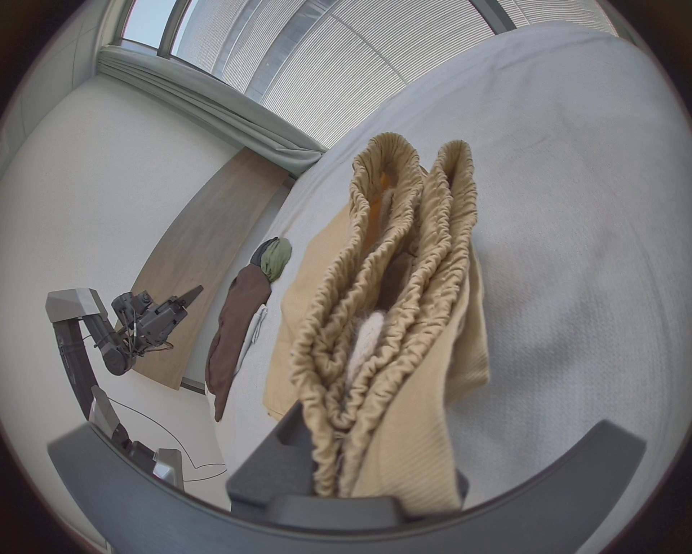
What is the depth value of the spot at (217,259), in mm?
approximately 856 mm
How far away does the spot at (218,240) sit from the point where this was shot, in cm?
approximately 87.9 cm
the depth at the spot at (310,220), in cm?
approximately 44.6 cm
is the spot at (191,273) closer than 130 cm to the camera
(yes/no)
yes
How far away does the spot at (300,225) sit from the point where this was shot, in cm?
approximately 50.2 cm
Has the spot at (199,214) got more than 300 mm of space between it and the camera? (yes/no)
yes
